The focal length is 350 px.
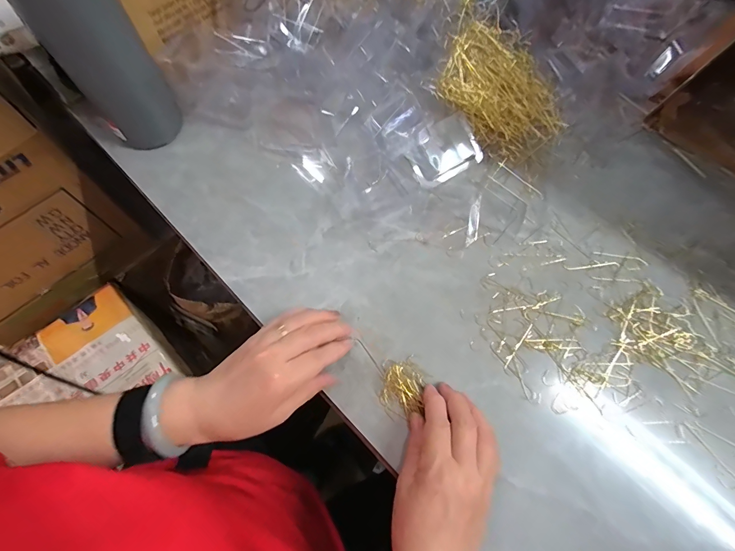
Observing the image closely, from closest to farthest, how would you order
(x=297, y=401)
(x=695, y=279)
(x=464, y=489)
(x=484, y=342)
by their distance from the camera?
(x=464, y=489) < (x=297, y=401) < (x=484, y=342) < (x=695, y=279)

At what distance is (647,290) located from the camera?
385 mm

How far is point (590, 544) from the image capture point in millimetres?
298

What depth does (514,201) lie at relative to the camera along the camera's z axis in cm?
43.1

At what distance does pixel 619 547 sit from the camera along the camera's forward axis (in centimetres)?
29.7

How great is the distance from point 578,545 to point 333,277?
32.5 centimetres

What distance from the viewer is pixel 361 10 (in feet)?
1.49

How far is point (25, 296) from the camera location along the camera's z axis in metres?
0.63

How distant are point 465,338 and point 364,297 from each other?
11.2 cm

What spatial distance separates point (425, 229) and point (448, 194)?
0.189ft

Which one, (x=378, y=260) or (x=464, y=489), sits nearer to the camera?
(x=464, y=489)

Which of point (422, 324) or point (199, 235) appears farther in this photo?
point (199, 235)

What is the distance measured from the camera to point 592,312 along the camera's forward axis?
0.38 meters

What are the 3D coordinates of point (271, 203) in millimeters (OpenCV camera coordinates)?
(-117, -88, 428)

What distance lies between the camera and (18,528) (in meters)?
0.17

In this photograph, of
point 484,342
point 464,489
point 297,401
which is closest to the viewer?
point 464,489

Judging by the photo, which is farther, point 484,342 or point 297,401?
point 484,342

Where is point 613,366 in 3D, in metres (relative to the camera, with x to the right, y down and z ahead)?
(0.246, 0.091, 0.352)

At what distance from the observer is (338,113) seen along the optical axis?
1.542ft

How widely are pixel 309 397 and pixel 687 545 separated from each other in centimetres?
34.0

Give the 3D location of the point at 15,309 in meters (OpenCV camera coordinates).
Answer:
(-0.630, 0.062, 0.631)

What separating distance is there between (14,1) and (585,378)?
0.64 m

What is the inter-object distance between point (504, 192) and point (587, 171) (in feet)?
0.39
